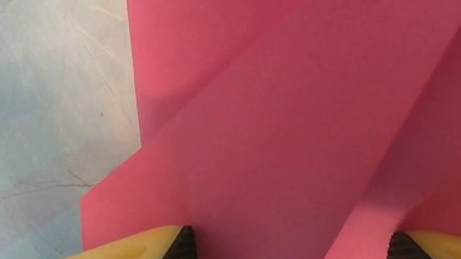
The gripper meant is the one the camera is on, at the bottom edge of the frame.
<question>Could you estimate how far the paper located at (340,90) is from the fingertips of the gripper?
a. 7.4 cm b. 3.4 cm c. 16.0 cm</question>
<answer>b. 3.4 cm</answer>
